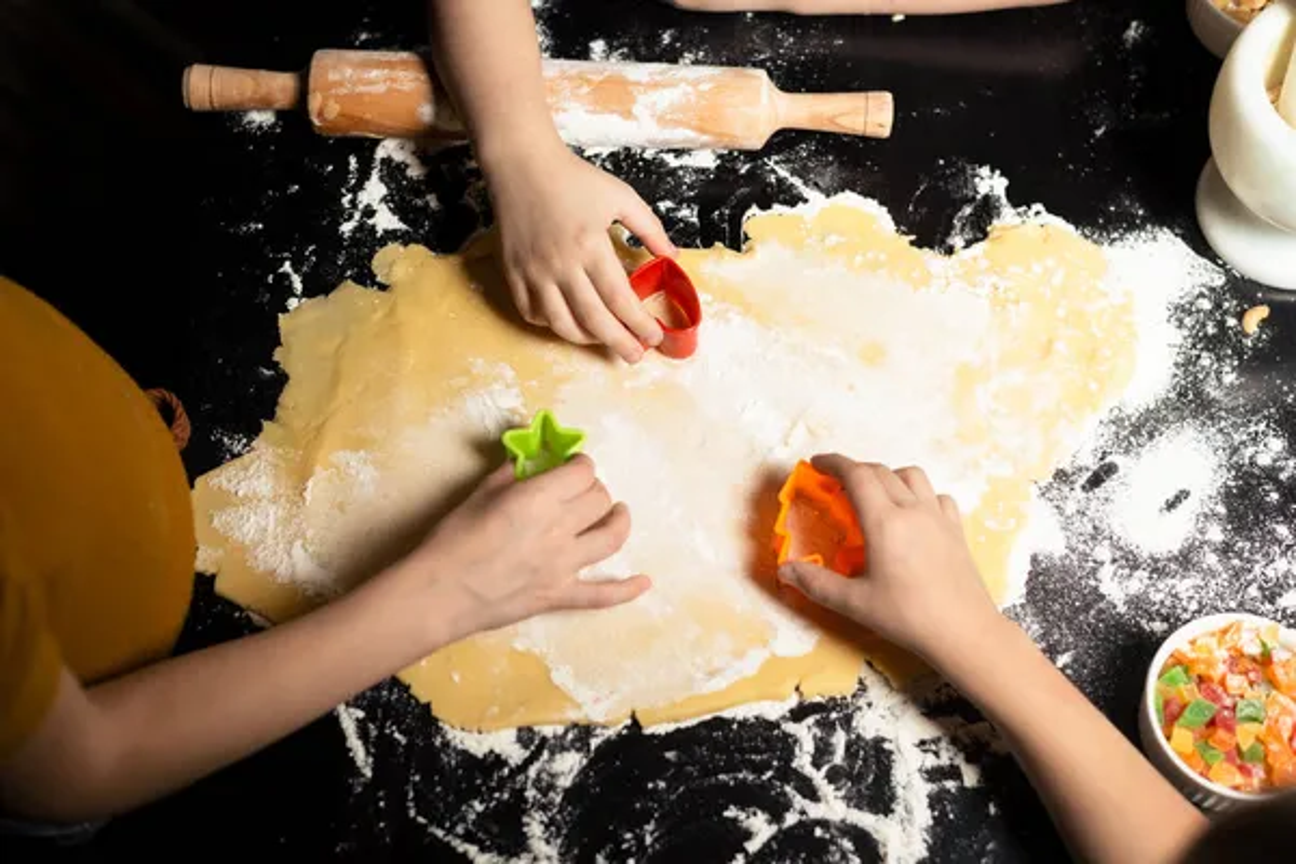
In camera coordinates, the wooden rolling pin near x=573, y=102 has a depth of 109.0 centimetres.
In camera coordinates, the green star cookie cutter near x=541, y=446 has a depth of 100.8 centimetres.
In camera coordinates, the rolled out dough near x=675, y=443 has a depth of 102.9 centimetres.
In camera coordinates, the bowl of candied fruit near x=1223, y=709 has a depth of 94.1 centimetres.
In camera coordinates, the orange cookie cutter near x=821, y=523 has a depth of 100.9 centimetres.
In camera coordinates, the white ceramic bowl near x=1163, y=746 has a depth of 93.3 centimetres.
